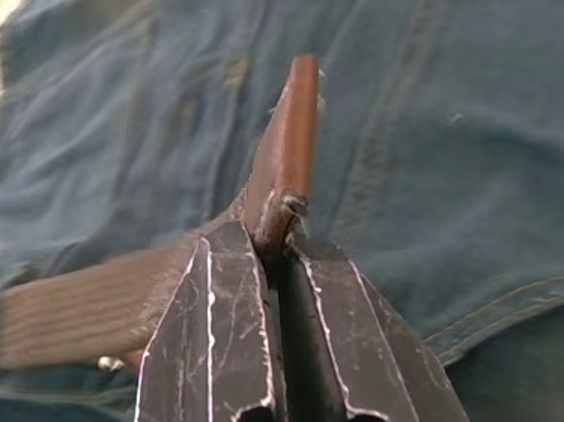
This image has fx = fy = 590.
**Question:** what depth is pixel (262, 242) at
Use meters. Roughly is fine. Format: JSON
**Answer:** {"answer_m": 0.09}

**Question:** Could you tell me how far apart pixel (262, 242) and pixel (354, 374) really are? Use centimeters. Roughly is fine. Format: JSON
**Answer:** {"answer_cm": 3}

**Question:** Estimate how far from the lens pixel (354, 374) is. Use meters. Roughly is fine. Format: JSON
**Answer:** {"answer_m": 0.07}

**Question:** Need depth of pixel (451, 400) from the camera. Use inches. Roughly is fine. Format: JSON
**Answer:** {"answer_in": 3}

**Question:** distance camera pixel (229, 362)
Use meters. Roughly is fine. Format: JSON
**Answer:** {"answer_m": 0.06}

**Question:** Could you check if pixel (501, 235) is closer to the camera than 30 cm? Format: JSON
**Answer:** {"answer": true}

